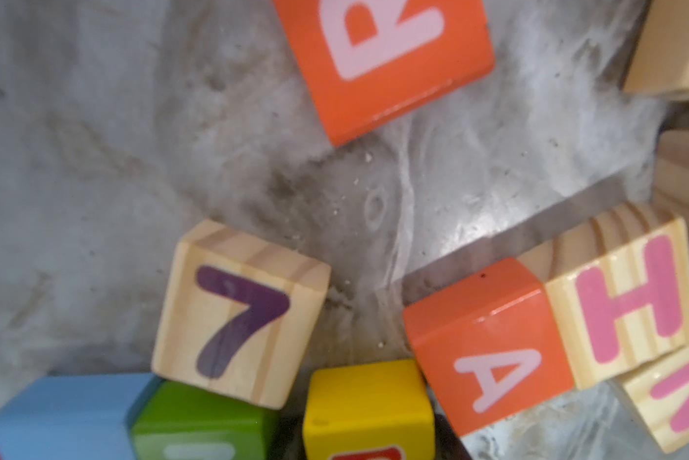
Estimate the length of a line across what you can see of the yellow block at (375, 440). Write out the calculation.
Physical span ≈ 2.9 cm
Edges: (304, 445), (435, 437)
Span in the image = √((435 - 304)² + (445 - 437)²) = 131 px
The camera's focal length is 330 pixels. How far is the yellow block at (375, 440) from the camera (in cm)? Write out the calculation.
Distance from the camera = focal length × physical span / span in the image = 330 × 2.9 / 131 = 7.3 cm
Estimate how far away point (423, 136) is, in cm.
7.1
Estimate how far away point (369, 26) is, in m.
0.051
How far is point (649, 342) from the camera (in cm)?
7.3
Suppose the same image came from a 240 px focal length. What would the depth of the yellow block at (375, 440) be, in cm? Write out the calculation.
Distance from the camera = focal length × physical span / span in the image = 240 × 2.9 / 131 = 5.3 cm
